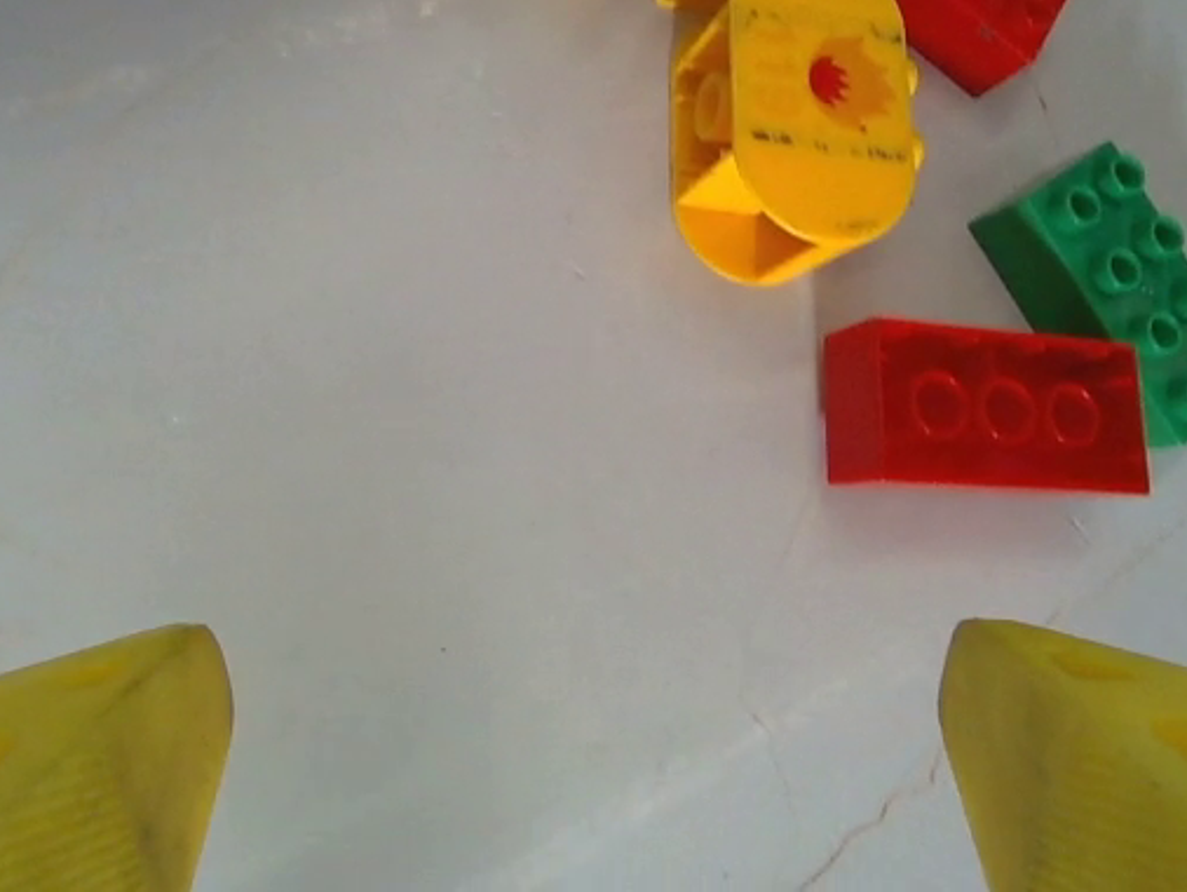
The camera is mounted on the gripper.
Looking at the picture, what's the actual width of one of the legos? [inches] -> Around 1.2 inches.
Longest visible extent of one of the legos? [inches] -> Around 2.6 inches.
I'd like the distance from the camera to the legos. [inches] -> Around 7.1 inches.
